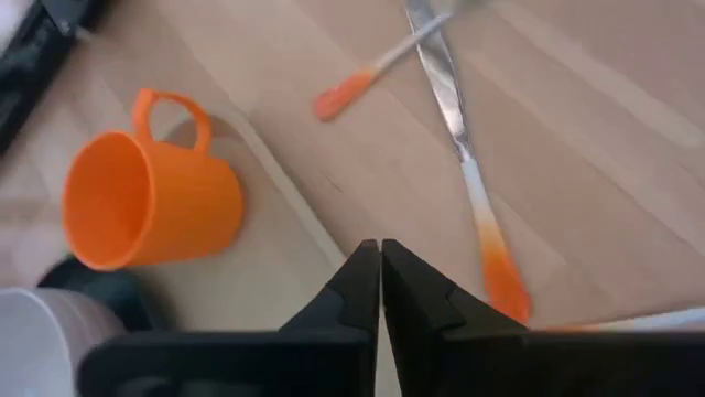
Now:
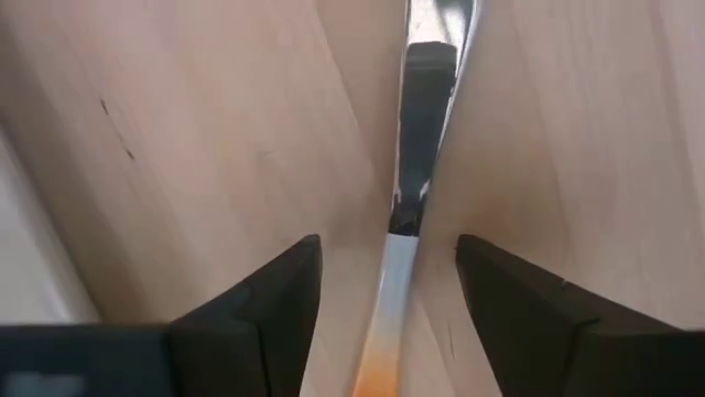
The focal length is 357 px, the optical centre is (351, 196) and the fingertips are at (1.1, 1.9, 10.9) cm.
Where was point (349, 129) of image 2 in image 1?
[427, 135]
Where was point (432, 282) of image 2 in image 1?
[490, 176]
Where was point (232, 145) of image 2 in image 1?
[382, 164]
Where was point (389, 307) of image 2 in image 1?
[477, 197]
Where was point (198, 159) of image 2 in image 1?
[369, 177]
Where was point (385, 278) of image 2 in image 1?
[469, 182]
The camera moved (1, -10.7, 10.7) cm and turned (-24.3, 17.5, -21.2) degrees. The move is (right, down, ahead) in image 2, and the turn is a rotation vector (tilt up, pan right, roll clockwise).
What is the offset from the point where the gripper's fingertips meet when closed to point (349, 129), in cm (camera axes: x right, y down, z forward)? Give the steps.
Same point in image 1: (427, 135)
Lens distortion: small
With the camera's turn undone = (427, 135) rotated by (24.3, -17.5, 21.2) degrees = (371, -19)
Disparity in y = -19 - 129 = -148 px
Pixels from centre = -19 - 196 = -215 px
Depth = (focal length * move down - pixels from centre * move ahead) / disparity = (357 * (-10.7) - (-215) * 10.7) / (-148) = (-3819.9 - (-2300.5)) / (-148) = -1519.4 / (-148) = 10.3 cm
Right of the camera = (x - centre x) * depth / focal length = (349 - 351) * 10.3 / 357 = -0.1 cm
Down from the camera = (y - centre y) * depth / focal length = (129 - 196) * 10.3 / 357 = -1.9 cm
From the fingertips = (right, down, depth) - fingertips = (-0.1, -1.9, 10.3) - (1.1, 1.9, 10.9) = (-1.2, -3.8, -0.6) cm
Would closing now pinch that exact spot? no
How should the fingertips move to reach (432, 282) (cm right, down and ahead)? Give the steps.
Same point in image 1: (490, 176)
Lens distortion: small
With the camera's turn undone = (490, 176) rotated by (24.3, -17.5, 21.2) degrees = (409, 56)
Disparity in y = 56 - 282 = -226 px
Pixels from centre = 56 - 196 = -140 px
Depth = (focal length * move down - pixels from centre * move ahead) / disparity = (357 * (-10.7) - (-140) * 10.7) / (-226) = (-3819.9 - (-1498)) / (-226) = -2321.9 / (-226) = 10.3 cm
Right of the camera = (x - centre x) * depth / focal length = (432 - 351) * 10.3 / 357 = 2.3 cm
Down from the camera = (y - centre y) * depth / focal length = (282 - 196) * 10.3 / 357 = 2.5 cm
From the fingertips = (right, down, depth) - fingertips = (2.3, 2.5, 10.3) - (1.1, 1.9, 10.9) = (1.2, 0.6, -0.6) cm
Would closing now pinch that exact spot? yes
